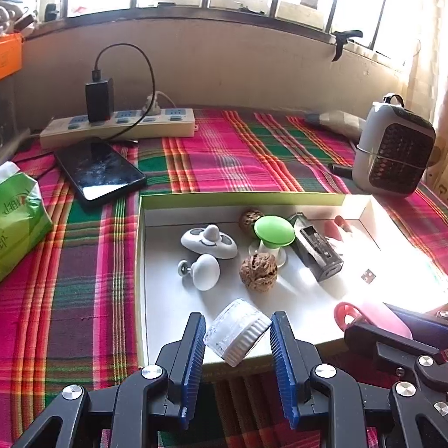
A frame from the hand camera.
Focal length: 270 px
In a coordinate system for this image where y increases upward, would the white knob seen at column 205, row 271 get a higher y value than the phone?
Answer: no
If something is placed just right of the power strip in the picture, is it on the side of the power strip that faces the white ribbed cap seen at column 235, row 335?
Answer: yes
Looking at this photo, which side of the phone holds the green mushroom-shaped knob seen at column 275, row 230, left or right?
Answer: right
If a gradient fades the image to black at its bottom edge, which of the phone or the white knob seen at column 205, row 271 would be dimmed more?
Answer: the white knob
If every pixel's y is replaced by the image height minus y, which side of the phone does the walnut land on, left or right?
Answer: right
